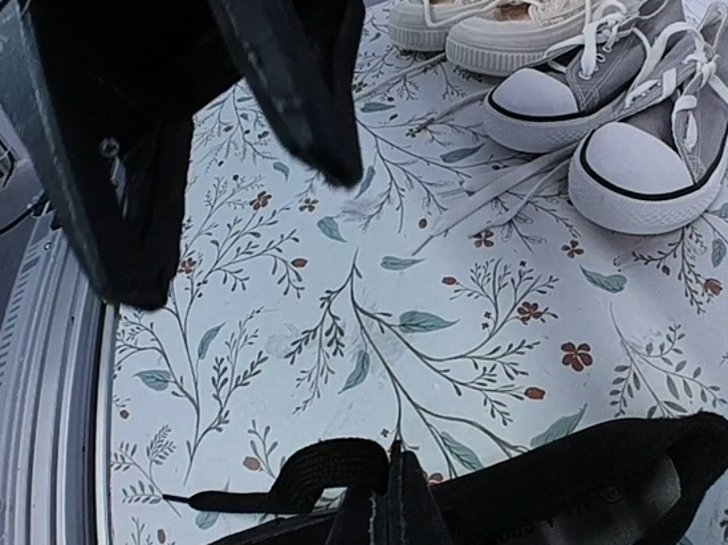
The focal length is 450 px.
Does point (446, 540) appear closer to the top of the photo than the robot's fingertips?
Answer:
no
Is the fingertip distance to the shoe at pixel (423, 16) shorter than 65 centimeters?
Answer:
yes
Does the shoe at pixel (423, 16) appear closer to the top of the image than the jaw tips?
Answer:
yes
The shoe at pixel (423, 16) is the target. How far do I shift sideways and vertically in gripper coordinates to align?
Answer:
4.1 centimeters to the right / 11.1 centimeters up
